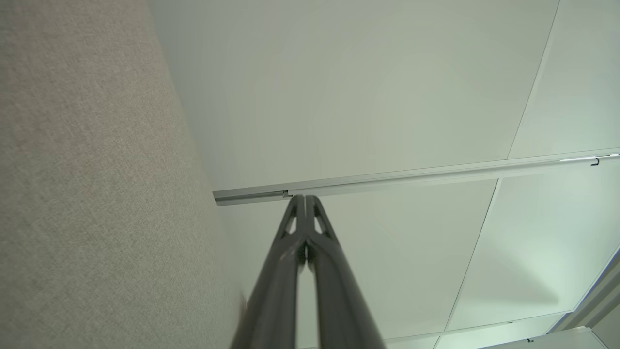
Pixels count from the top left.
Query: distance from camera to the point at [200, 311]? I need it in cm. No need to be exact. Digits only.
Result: 30
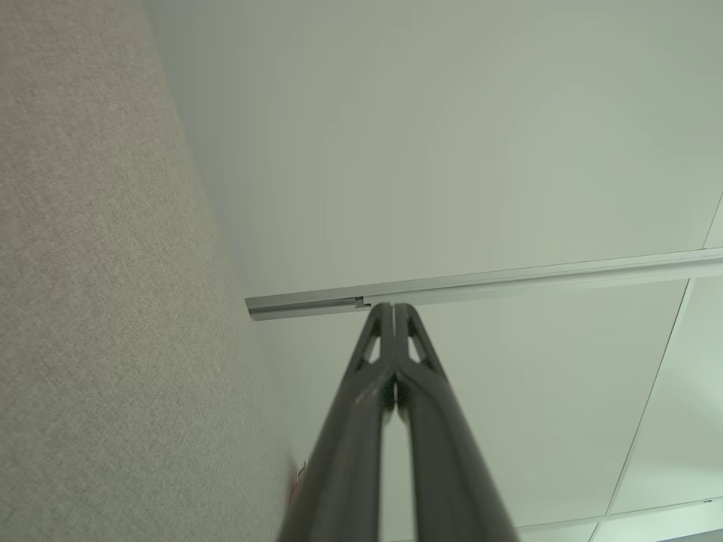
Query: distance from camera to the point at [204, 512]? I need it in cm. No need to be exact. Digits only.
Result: 28
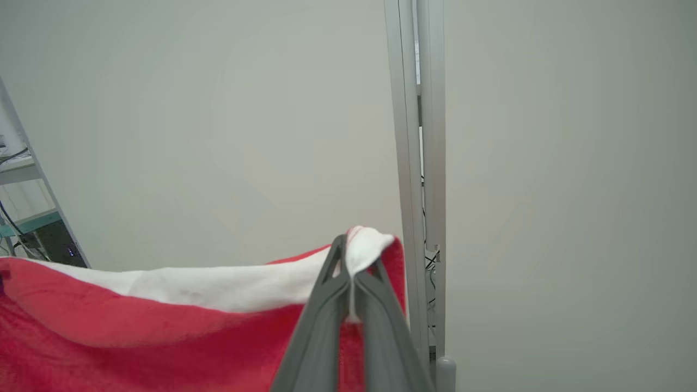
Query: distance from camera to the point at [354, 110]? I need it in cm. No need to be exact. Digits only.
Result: 40
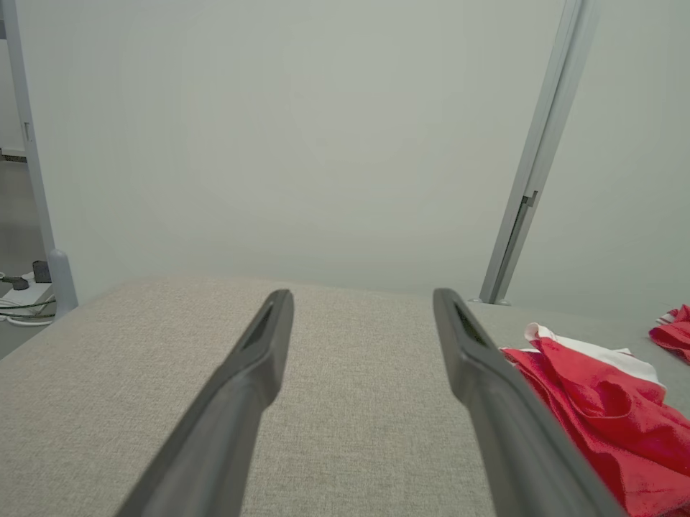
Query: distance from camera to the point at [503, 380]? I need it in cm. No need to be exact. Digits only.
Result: 7
